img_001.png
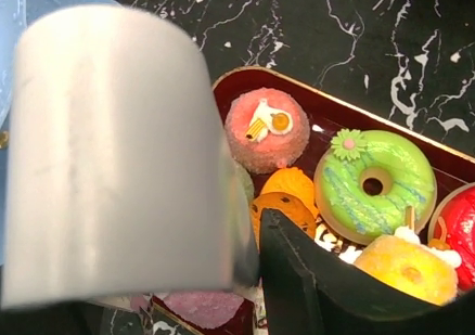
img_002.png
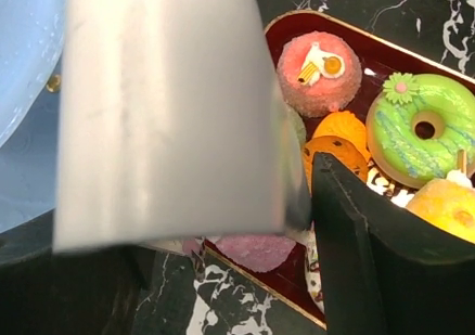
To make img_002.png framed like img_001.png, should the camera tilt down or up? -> up
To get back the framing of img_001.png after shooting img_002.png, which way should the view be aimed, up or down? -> up
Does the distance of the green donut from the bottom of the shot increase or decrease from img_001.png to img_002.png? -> increase
